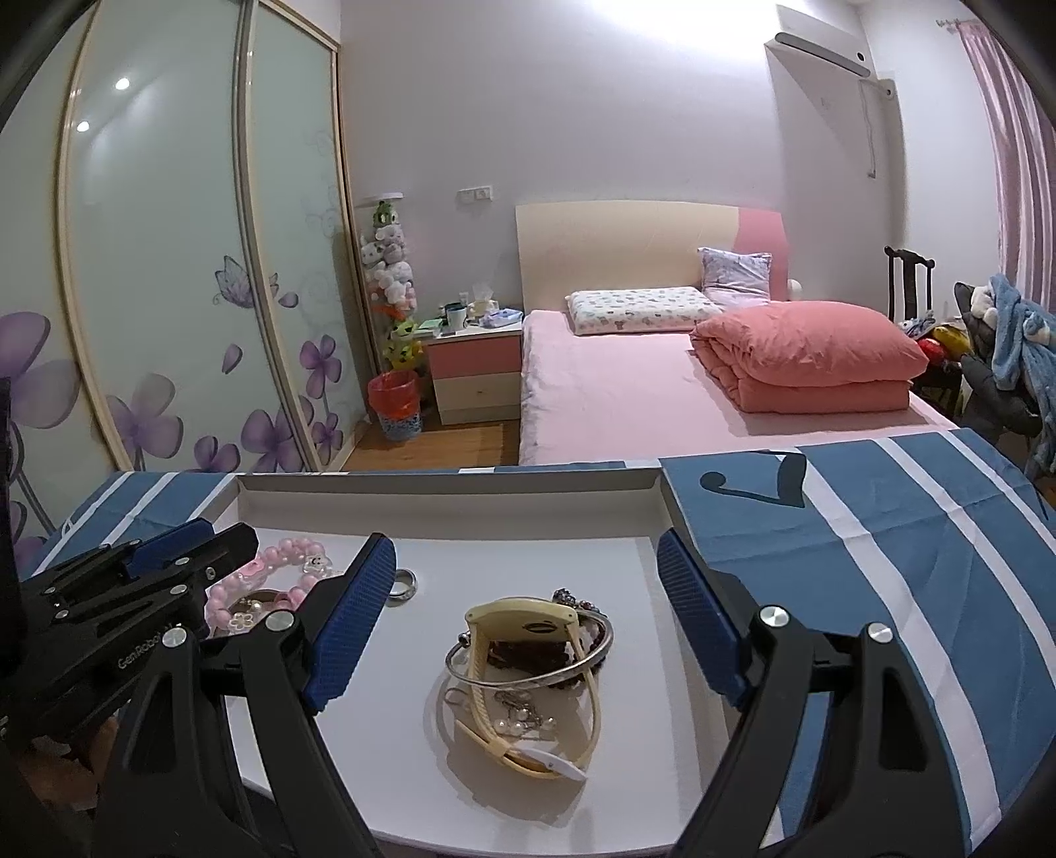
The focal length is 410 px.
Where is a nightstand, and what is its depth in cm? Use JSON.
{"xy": [474, 364], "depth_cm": 187.2}
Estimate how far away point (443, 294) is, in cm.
205.5
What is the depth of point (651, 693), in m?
0.145
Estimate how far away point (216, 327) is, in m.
0.990
